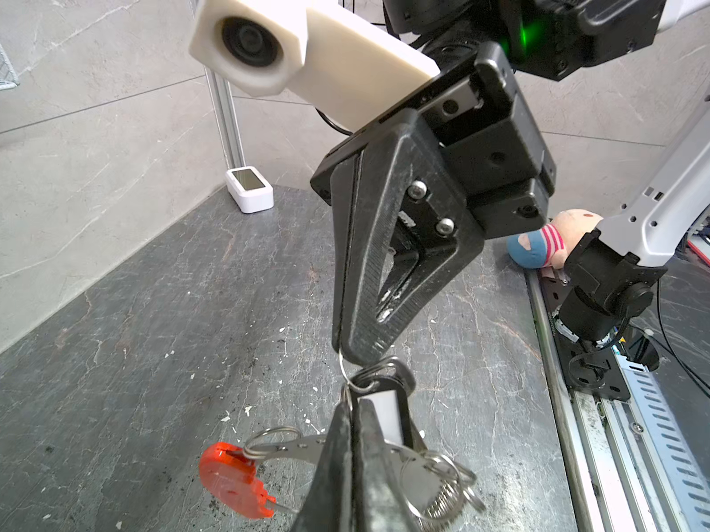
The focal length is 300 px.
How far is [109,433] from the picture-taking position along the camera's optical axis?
1.107ft

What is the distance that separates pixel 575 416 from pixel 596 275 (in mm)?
163

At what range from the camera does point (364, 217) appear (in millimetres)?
110

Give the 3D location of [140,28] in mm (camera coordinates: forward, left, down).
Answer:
(507, 377, -392)

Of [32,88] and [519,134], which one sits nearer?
[519,134]

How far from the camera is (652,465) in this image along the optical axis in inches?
12.95

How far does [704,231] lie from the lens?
61.4cm

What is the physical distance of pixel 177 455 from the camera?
324 millimetres

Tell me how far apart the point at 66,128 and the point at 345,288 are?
0.577m

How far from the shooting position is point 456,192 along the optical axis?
124 mm

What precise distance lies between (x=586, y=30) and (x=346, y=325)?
7.28 inches

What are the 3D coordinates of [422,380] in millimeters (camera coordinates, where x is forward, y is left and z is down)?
(392, -87, 137)

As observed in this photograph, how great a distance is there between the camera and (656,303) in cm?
49.6

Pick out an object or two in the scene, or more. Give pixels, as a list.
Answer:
- small black white-faced key [386,415]

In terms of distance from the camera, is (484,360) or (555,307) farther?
(555,307)

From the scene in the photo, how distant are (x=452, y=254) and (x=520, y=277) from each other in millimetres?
484

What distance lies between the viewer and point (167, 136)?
60.2 centimetres

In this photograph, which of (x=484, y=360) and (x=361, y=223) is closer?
(x=361, y=223)
